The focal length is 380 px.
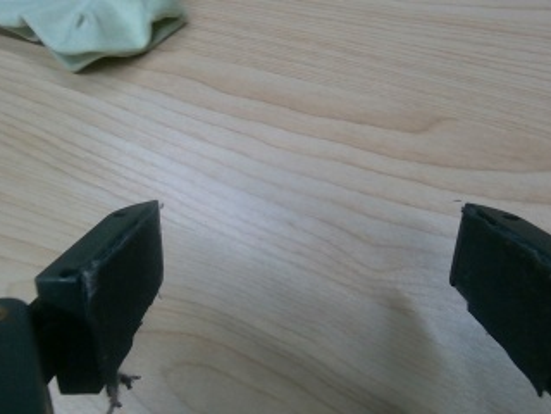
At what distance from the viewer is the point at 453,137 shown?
151 millimetres

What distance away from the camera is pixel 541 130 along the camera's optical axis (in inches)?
5.92

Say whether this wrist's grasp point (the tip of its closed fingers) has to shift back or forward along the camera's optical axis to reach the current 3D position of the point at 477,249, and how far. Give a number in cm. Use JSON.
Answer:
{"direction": "back", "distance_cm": 2.7}

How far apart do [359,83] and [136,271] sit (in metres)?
0.132

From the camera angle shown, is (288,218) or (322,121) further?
(322,121)

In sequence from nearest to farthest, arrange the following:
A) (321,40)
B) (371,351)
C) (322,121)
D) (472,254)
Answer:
(472,254), (371,351), (322,121), (321,40)

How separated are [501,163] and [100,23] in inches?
7.47

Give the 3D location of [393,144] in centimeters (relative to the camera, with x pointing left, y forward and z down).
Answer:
(-4.7, 15.1, -2.5)

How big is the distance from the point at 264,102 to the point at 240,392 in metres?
0.117

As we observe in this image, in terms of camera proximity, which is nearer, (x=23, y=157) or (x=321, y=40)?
(x=23, y=157)

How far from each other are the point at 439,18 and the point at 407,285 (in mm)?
145

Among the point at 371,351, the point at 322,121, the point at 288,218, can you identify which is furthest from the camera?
the point at 322,121

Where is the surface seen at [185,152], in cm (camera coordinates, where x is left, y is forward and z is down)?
(3.8, 15.6, -2.3)

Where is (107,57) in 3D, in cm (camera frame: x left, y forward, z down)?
(8.7, 19.1, -7.7)

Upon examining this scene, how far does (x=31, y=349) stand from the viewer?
0.174 feet

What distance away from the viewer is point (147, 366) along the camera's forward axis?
0.372ft

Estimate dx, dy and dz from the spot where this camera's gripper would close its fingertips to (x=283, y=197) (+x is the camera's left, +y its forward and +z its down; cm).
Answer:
(0.4, 2.9, -1.0)

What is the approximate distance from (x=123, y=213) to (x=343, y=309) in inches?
2.86

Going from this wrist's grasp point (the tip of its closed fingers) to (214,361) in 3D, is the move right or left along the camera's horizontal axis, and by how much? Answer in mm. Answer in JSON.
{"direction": "left", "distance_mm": 26}

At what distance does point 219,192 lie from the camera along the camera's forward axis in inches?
5.68

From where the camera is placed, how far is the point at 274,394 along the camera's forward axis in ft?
0.353

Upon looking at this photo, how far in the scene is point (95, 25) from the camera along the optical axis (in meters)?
0.178

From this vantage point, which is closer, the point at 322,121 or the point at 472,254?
the point at 472,254

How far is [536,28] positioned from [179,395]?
22.1 centimetres

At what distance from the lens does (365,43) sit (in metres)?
0.183

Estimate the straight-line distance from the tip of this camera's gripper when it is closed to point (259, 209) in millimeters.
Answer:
30

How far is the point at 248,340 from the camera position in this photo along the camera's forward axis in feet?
0.379
